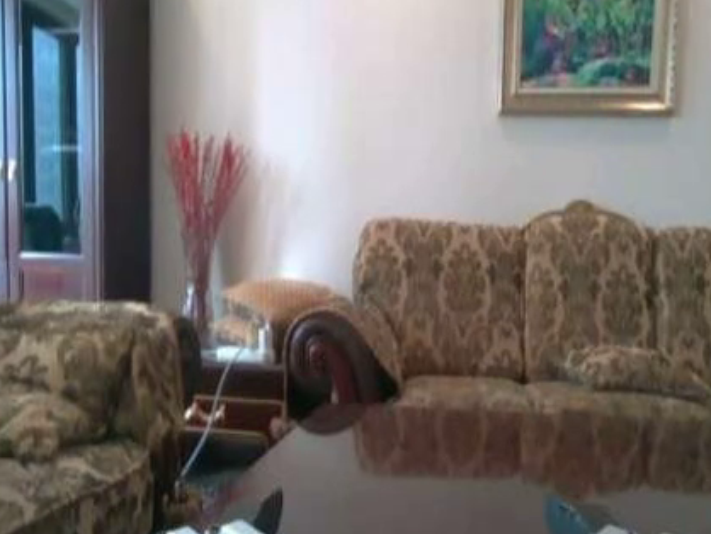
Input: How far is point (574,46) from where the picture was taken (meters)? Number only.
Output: 2.618
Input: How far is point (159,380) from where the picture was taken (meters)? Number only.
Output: 1.381
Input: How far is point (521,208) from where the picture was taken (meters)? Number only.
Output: 2.650
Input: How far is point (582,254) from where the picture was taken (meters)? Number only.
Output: 2.305
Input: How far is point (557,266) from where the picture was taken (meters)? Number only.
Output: 2.321
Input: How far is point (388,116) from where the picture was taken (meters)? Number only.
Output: 2.774
